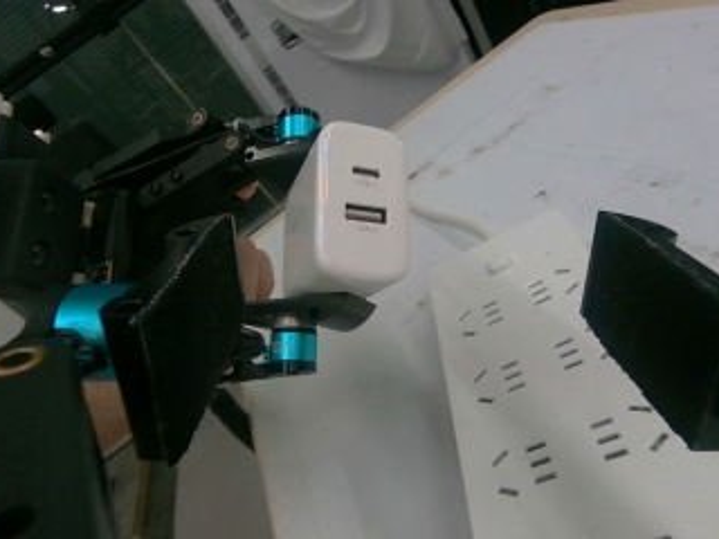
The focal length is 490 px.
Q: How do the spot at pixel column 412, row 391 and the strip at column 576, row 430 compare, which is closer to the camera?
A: the strip at column 576, row 430
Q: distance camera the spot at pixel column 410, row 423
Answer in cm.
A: around 26.3 cm
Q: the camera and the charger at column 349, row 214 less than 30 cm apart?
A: yes
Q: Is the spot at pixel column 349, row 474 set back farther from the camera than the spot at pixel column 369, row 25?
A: no
